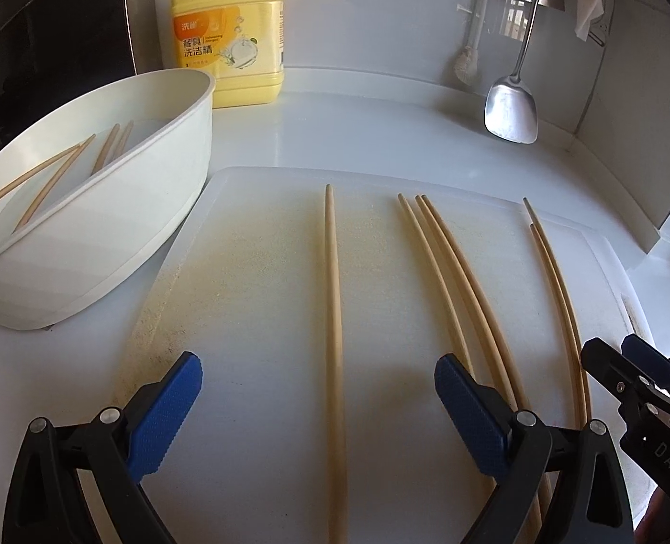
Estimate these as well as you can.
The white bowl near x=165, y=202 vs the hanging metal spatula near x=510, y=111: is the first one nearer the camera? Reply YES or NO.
YES

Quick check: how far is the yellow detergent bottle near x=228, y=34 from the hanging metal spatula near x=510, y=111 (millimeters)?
around 372 mm

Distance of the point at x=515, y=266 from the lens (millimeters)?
around 166 mm

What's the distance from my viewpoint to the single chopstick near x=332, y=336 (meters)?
around 0.128 m

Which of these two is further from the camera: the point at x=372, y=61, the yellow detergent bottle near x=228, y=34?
the point at x=372, y=61

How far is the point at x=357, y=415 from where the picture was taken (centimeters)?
around 10.6 cm

